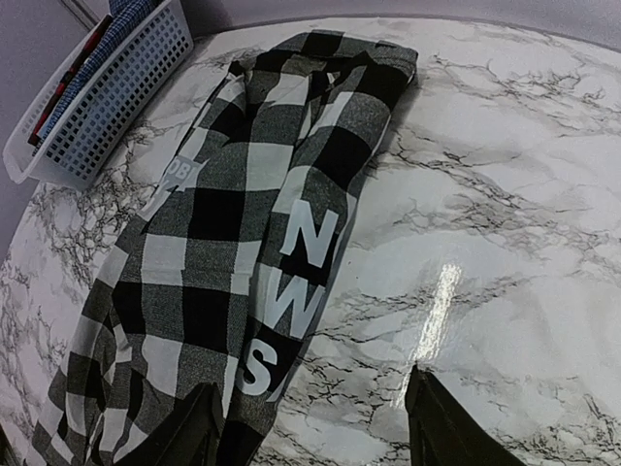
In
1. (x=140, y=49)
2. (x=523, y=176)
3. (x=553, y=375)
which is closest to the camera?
(x=553, y=375)

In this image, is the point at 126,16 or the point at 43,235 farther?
the point at 43,235

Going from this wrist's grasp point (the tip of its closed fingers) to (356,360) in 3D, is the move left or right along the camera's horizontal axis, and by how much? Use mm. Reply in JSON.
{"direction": "right", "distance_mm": 33}

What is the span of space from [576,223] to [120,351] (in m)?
0.361

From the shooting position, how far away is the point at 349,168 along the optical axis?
0.734 ft

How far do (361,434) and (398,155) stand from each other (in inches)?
7.89

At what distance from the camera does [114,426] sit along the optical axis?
0.676ft

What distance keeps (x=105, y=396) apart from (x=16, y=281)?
362 mm

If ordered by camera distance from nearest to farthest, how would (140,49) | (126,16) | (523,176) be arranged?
1. (523,176)
2. (126,16)
3. (140,49)

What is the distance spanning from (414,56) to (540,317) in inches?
8.38

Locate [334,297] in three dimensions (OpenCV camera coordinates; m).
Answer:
(0.021, 0.045, 0.223)

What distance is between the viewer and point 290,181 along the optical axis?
222mm

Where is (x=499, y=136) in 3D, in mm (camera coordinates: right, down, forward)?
(154, -74, 224)

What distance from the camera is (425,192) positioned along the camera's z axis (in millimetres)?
229

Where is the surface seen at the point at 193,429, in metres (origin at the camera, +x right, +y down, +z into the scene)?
(-0.028, 0.051, 0.072)

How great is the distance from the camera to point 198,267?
220mm

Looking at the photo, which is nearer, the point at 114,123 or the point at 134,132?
the point at 114,123

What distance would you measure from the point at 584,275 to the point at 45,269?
1.945 feet

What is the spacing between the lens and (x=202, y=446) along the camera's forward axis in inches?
3.10

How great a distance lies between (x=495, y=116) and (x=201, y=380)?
0.296 m

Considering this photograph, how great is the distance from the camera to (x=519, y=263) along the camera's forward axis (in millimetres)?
185

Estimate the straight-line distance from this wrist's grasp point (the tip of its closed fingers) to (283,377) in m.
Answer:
0.111

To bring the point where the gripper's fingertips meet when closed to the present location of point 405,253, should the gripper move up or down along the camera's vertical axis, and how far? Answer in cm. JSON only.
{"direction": "up", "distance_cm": 3.6}

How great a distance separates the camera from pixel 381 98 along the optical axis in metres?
0.224

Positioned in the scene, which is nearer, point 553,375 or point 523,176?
point 553,375

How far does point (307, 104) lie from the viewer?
10.35 inches

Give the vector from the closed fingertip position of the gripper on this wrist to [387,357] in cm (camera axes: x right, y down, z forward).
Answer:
(5.2, 2.7, 10.0)
